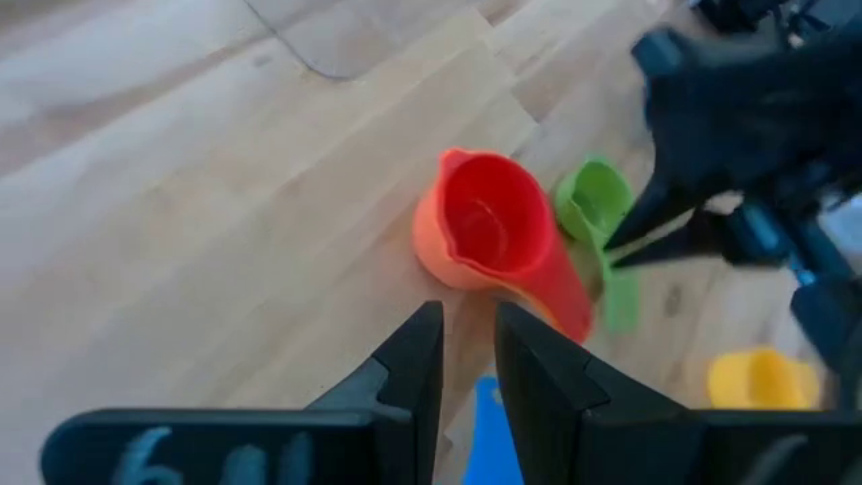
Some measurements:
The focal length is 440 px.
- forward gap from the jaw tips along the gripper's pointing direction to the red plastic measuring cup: 0.201 m
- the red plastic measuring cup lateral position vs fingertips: Right by 0.027 m
